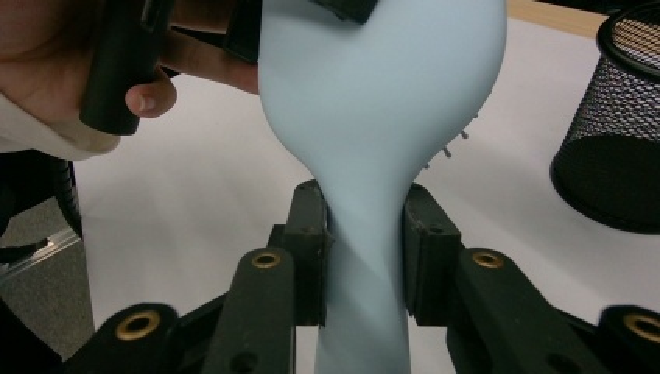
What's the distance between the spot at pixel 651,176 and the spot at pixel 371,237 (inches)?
7.2 inches
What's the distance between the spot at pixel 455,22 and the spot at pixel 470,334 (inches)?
2.6 inches
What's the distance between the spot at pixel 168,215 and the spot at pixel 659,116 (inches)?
12.2 inches
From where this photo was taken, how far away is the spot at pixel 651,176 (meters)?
0.177 meters
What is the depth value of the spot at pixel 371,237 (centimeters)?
8.8 centimeters
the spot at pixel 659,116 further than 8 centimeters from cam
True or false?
true
